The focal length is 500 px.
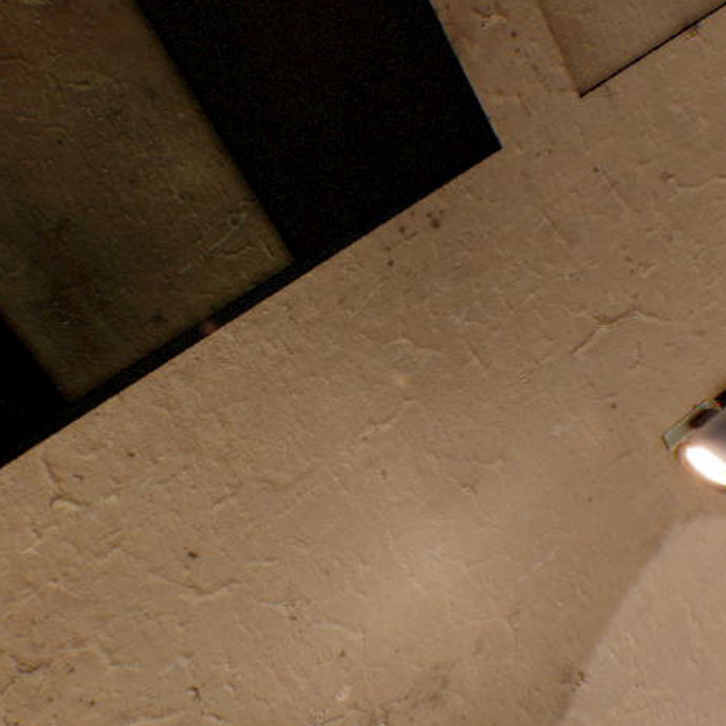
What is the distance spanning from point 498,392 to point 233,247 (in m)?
4.72

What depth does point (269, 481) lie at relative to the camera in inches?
81.7

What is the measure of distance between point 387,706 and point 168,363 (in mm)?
1853

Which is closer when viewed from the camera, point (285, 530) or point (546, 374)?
point (285, 530)

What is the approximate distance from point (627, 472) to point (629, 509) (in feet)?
0.66

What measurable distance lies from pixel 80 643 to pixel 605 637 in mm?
2519

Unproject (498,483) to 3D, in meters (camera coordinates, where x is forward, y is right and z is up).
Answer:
(2.45, 0.63, -0.57)

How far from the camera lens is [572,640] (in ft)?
8.77

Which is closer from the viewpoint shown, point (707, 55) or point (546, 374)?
point (546, 374)

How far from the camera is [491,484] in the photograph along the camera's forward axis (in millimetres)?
2435

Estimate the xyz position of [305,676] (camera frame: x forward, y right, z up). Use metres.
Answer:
(2.20, -0.26, -1.37)

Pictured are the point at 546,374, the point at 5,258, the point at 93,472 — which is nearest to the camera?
the point at 93,472

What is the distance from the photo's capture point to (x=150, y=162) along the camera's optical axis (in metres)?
5.81

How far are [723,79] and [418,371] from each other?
2187 mm

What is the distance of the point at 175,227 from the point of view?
5.96 m

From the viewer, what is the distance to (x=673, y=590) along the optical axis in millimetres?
2871

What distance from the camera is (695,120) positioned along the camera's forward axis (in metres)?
2.66

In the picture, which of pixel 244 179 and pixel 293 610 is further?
pixel 244 179

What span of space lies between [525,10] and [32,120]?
18.2ft

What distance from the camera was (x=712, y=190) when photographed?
2.73 m

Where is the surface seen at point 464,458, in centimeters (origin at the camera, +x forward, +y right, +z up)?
(238, 45, -44)

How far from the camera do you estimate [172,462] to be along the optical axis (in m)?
1.94

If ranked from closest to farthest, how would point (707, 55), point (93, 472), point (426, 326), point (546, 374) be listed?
point (93, 472)
point (426, 326)
point (546, 374)
point (707, 55)
